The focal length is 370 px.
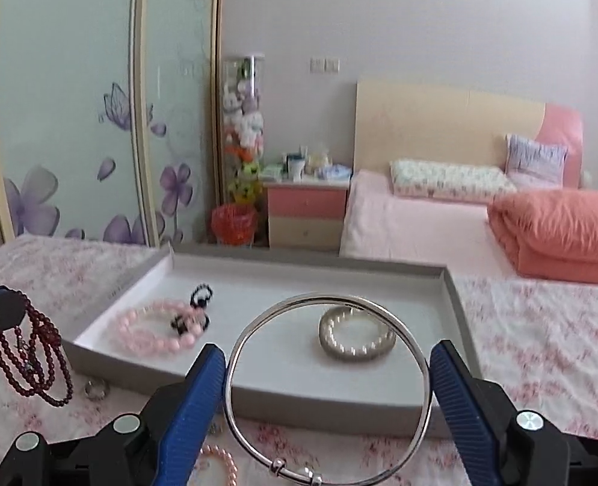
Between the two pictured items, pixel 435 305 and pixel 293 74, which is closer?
pixel 435 305

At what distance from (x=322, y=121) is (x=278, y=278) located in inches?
77.80

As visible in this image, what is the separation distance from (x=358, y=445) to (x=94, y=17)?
1563mm

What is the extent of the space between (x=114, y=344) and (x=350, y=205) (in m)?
1.55

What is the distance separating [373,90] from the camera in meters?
2.03

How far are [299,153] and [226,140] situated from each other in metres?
0.47

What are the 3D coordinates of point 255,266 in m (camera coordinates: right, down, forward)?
(-0.049, 0.027, 0.425)

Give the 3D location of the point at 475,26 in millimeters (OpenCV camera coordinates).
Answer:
(1046, -1338, 1804)

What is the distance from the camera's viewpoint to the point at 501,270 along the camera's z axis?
3.595 ft

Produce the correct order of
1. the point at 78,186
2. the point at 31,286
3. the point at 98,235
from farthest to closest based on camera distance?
1. the point at 98,235
2. the point at 78,186
3. the point at 31,286

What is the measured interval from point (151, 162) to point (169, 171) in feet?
0.60

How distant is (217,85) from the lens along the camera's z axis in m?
2.21

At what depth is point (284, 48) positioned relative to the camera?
2.08 meters

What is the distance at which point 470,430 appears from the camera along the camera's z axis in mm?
76

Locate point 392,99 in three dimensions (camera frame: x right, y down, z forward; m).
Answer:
(0.538, -0.851, 2.026)

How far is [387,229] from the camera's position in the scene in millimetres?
1404

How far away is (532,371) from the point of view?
0.26 metres

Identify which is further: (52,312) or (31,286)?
(31,286)

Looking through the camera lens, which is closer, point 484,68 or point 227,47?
point 484,68

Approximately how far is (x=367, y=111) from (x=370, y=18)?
0.60 m

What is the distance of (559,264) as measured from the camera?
0.98 metres

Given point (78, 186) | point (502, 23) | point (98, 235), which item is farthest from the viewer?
point (502, 23)

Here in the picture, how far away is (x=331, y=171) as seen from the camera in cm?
210.2
